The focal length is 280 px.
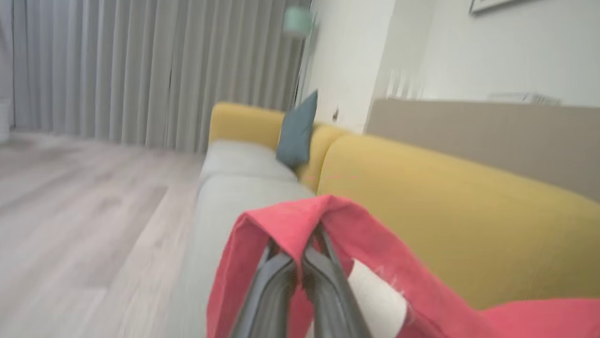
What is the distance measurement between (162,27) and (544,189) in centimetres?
361.0

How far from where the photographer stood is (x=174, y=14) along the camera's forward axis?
3098mm

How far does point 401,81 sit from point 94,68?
3.183 metres

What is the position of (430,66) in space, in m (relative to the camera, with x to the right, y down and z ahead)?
(0.785, -0.616, 1.709)

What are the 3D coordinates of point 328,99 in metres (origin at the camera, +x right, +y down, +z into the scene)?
(0.251, -0.608, 2.502)

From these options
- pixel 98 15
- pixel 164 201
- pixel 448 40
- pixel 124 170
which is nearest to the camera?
pixel 448 40

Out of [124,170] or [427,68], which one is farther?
[124,170]

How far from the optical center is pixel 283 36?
3.463 m

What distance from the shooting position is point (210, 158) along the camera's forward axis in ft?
5.842

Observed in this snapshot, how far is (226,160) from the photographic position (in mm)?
1716

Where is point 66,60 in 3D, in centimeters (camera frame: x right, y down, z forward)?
(-249.6, -116.3, 291.0)

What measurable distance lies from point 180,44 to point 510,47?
3.115 meters

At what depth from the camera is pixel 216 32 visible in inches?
128.22

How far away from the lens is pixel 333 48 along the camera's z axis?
2.555m

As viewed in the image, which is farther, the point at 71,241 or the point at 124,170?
the point at 124,170

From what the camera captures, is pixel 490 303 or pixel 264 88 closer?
pixel 490 303

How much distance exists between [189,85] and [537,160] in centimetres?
334.2

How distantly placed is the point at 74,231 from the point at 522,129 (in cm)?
185.4

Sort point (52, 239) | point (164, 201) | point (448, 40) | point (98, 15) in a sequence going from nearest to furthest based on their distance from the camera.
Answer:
1. point (52, 239)
2. point (448, 40)
3. point (164, 201)
4. point (98, 15)

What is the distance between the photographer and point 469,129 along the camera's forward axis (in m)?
1.036

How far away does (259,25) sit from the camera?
336.1 centimetres

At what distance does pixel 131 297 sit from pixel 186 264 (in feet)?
1.581

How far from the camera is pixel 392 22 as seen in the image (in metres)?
1.696
